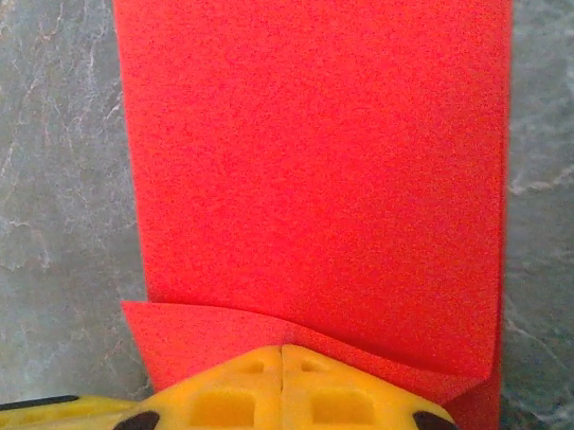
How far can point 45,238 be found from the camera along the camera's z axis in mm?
173

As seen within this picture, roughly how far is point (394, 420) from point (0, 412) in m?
0.132

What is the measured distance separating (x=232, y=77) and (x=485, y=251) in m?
0.061

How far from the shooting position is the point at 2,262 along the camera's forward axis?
21.3 cm

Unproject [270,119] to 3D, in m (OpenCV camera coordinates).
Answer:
(-0.003, -0.020, 0.085)

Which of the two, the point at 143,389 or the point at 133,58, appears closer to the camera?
the point at 133,58

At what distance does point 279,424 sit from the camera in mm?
61

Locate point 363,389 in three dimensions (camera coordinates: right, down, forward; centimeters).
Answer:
(1.3, 3.0, 7.1)

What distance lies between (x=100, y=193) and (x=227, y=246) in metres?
0.063

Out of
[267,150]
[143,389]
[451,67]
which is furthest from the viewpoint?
[143,389]

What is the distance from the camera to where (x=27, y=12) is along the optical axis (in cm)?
15.2

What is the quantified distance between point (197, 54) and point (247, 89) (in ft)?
0.059

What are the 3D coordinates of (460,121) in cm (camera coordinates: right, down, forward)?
(2.6, -1.4, 6.3)

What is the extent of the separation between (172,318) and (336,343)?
0.181 feet

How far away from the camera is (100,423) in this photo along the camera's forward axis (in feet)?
0.387

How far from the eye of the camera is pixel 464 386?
0.223 ft

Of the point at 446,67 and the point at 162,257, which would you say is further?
the point at 162,257

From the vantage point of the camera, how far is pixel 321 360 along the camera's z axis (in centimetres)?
8.2

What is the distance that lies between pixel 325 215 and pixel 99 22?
3.78 inches

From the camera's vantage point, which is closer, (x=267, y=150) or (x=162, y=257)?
(x=267, y=150)

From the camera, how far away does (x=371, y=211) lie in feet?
0.244

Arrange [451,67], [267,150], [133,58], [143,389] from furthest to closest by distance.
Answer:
1. [143,389]
2. [133,58]
3. [267,150]
4. [451,67]

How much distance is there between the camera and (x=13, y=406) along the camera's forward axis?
137 mm
